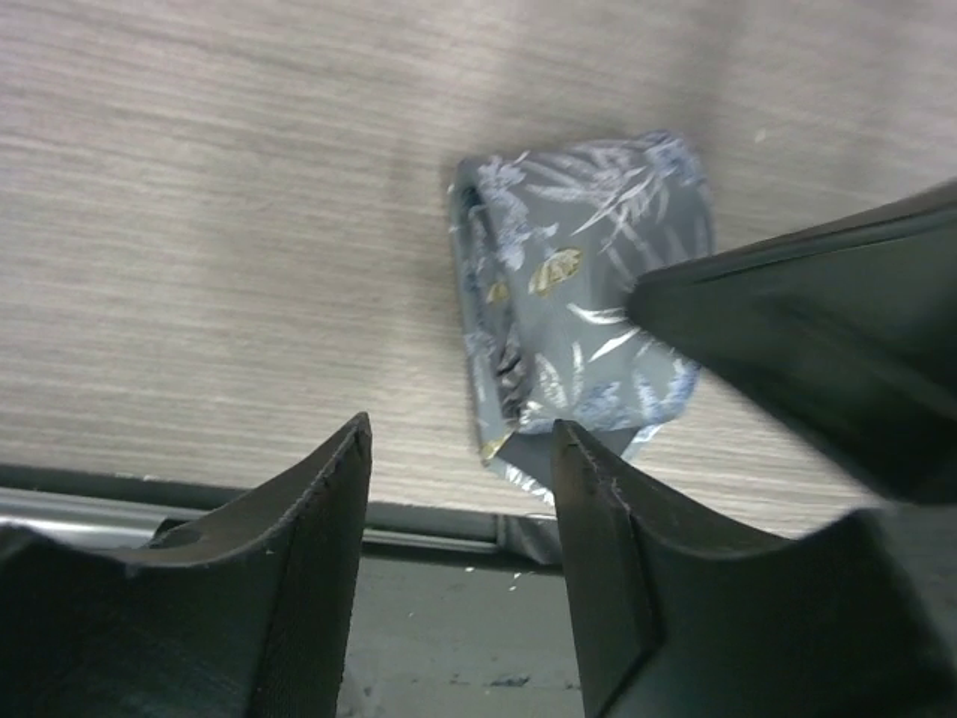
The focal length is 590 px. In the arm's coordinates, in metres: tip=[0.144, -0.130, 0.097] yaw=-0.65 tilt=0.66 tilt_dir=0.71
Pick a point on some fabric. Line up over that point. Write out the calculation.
Fabric: pixel (557, 231)
Going straight down, the gripper lands at: (434, 356)
Error right in the image ≈ 0.030 m
Error up in the image ≈ 0.050 m
Image right, in the arm's axes = (cos(yaw), sin(yaw)) = (cos(-0.65), sin(-0.65)) = (0.796, -0.605)
Image up, in the arm's axes = (-sin(yaw), cos(yaw)) = (0.605, 0.796)
Move = error right × image right + error up × image up = 0.030 × (0.796, -0.605) + 0.050 × (0.605, 0.796) = (0.054, 0.022) m
New position = tip + move = (0.144, -0.130) + (0.054, 0.022) = (0.198, -0.108) m
Length of the move = √(0.054² + 0.022²) = 0.058 m
Lined up before the move (within 0.02 m)? 0.058 ≥ 0.02, so no
